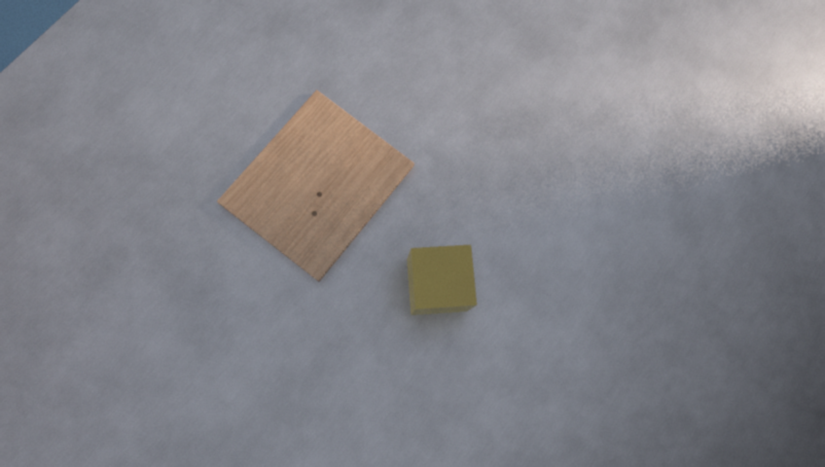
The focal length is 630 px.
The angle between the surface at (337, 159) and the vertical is 90°.
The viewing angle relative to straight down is 14°.
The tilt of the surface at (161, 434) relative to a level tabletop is 0°.
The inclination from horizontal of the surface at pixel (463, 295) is 0°.
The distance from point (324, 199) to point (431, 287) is 13.4 centimeters.
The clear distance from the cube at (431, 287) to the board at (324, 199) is 4.9 centimeters.
